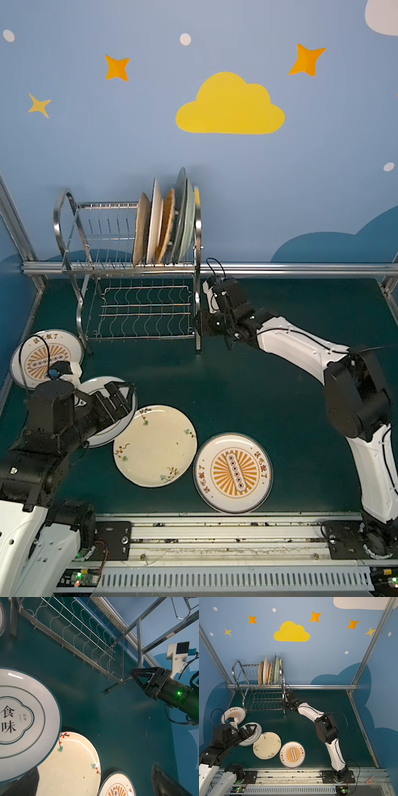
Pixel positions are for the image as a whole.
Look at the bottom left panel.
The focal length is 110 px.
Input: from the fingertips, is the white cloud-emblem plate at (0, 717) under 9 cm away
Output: Nope
